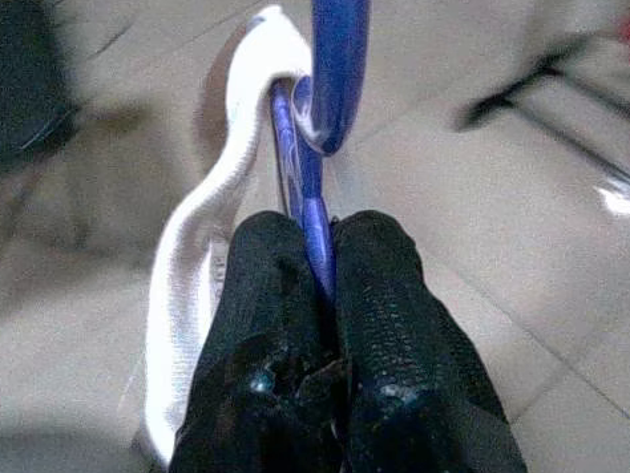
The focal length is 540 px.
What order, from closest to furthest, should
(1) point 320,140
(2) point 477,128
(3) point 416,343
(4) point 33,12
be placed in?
(3) point 416,343, (1) point 320,140, (4) point 33,12, (2) point 477,128

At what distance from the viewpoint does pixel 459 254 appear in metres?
0.925

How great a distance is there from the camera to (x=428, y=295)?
72 millimetres

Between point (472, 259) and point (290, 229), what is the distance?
0.877 meters

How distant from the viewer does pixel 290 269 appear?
7.7cm

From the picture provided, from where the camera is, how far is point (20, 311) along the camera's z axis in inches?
39.62

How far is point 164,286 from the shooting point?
11.0cm

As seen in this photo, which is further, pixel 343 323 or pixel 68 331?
pixel 68 331

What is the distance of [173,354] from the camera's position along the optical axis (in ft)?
0.359

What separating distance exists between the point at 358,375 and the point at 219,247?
5.9cm

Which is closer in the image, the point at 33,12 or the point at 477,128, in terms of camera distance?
the point at 33,12

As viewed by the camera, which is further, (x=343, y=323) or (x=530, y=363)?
(x=530, y=363)

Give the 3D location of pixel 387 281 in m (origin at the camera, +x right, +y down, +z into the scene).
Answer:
(0.010, 0.006, 0.071)

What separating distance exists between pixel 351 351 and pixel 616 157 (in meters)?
1.088

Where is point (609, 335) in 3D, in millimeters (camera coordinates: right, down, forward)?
(455, 152, 852)

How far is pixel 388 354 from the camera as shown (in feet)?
0.205

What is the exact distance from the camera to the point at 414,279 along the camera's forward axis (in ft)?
0.239

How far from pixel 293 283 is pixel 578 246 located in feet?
3.127

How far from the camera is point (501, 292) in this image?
89.1 cm

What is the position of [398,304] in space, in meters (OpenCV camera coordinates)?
(0.010, 0.008, 0.067)

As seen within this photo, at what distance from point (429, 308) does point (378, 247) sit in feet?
0.042

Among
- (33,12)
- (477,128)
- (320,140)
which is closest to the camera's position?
(320,140)
